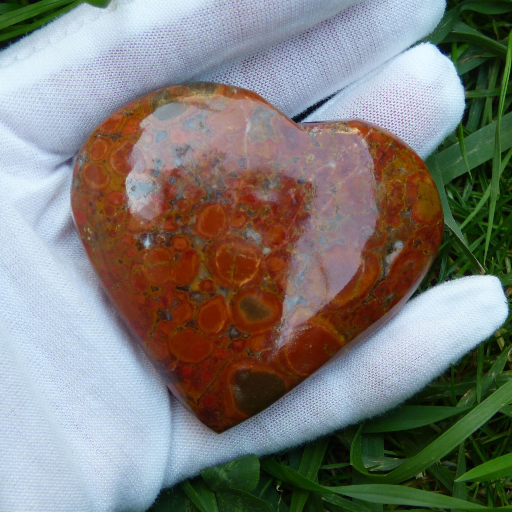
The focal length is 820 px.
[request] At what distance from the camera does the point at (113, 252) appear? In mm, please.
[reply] 162 millimetres
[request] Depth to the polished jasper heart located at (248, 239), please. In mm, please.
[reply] 160 millimetres
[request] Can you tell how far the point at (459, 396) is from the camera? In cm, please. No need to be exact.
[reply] 18 centimetres
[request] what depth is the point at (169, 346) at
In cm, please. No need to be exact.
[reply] 16 centimetres
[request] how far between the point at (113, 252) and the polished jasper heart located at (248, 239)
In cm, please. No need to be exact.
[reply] 3 centimetres
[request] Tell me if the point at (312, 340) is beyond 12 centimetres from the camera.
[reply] yes
